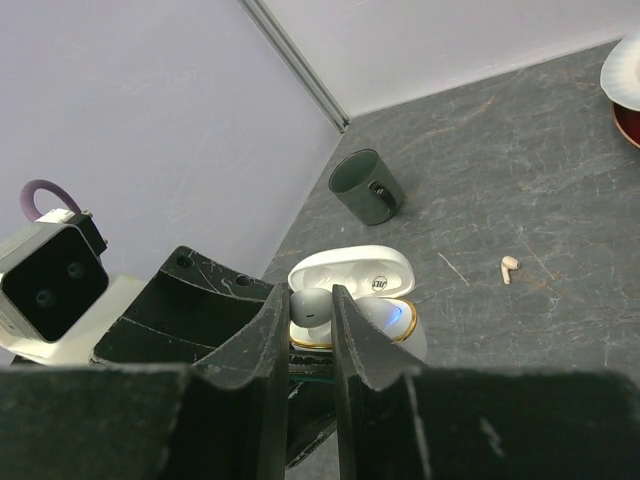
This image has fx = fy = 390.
**From the camera, how far is point column 277, row 353?**
9 cm.

**Depth to point column 301, row 118, please.**
90 cm.

**What's the z-distance of point column 465, row 198 from the camera?**
54 cm.

**Which is nearest the camera out of point column 191, row 304 and point column 529, row 340?**
Point column 191, row 304.

